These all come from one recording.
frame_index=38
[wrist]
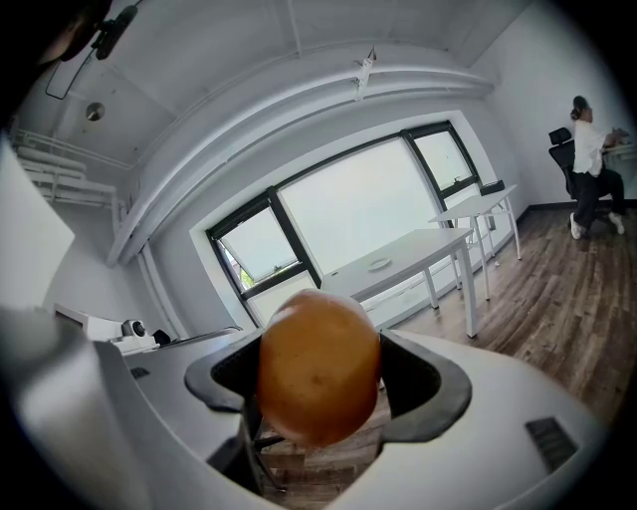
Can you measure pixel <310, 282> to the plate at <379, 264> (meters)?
0.94 meters
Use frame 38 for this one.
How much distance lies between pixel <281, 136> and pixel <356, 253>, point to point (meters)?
1.35 meters
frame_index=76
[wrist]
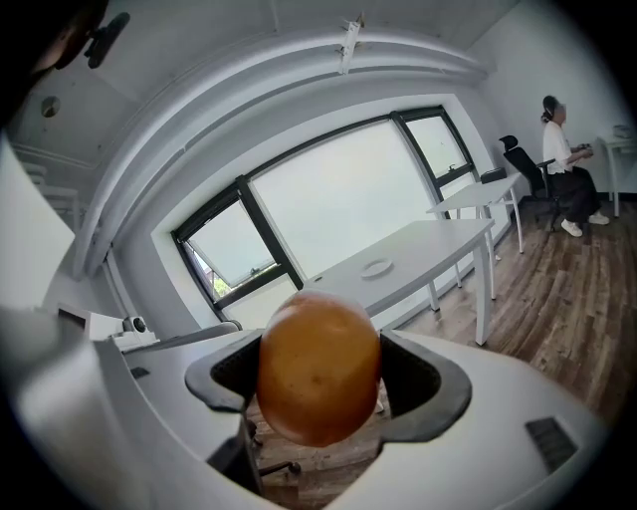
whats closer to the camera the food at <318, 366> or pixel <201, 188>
the food at <318, 366>
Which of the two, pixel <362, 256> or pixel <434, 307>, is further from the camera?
pixel <434, 307>
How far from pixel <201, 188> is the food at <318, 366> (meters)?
1.38 meters
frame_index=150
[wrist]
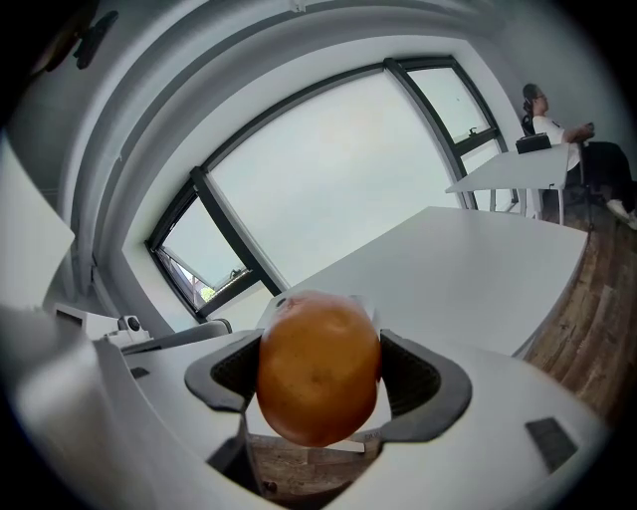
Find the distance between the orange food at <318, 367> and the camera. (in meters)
0.06 meters
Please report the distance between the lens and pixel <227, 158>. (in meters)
0.86 meters
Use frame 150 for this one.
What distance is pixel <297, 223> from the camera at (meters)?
1.00 meters
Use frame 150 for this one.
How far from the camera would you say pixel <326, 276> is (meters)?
0.60 meters
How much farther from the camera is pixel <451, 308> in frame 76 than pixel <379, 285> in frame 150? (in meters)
0.58 meters
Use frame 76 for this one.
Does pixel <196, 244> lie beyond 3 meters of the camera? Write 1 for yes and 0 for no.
0
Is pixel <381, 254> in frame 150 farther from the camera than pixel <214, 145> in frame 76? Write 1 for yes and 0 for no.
0
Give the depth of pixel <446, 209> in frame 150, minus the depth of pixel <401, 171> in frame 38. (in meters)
-0.98 meters
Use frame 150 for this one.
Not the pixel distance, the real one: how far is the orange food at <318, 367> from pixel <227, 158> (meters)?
1.26 meters
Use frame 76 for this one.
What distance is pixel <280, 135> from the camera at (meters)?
0.88 meters
